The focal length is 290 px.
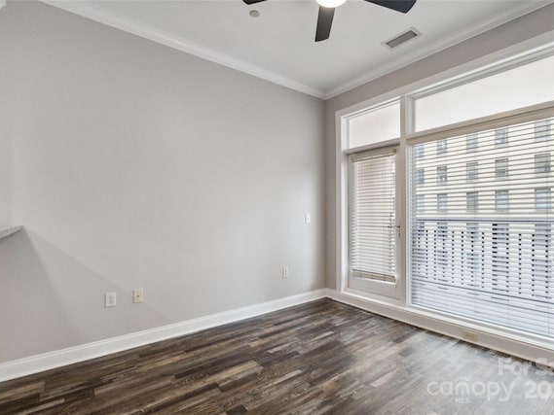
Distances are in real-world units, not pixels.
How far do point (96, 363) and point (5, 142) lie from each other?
1791 millimetres

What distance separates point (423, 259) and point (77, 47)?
3.76 m

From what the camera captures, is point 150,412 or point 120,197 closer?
point 150,412

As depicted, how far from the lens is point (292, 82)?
377cm

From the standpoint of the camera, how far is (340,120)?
3971 mm

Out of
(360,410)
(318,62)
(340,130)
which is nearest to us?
(360,410)

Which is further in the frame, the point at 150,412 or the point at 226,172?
the point at 226,172

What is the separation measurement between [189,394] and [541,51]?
3.73 metres

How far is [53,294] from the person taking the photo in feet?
7.66

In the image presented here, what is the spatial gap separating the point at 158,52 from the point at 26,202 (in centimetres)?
170

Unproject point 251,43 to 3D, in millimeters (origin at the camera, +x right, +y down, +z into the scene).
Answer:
(-249, -1651, 2963)

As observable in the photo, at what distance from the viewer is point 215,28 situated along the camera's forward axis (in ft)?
8.98

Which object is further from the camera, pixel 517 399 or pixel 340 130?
pixel 340 130

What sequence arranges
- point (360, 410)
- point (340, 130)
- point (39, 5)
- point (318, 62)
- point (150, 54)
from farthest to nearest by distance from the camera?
point (340, 130)
point (318, 62)
point (150, 54)
point (39, 5)
point (360, 410)

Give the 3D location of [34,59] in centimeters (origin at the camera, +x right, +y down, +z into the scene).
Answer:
(-183, -112, 230)

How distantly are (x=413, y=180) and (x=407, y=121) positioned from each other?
2.18 feet

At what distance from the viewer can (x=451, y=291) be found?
2887 millimetres

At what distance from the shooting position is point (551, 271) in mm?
2263

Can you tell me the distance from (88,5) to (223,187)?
1872 millimetres

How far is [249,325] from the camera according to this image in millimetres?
3114

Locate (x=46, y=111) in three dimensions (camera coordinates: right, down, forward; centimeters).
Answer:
(-177, -74, 233)

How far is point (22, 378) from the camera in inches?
85.0

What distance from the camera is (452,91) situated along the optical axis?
292cm
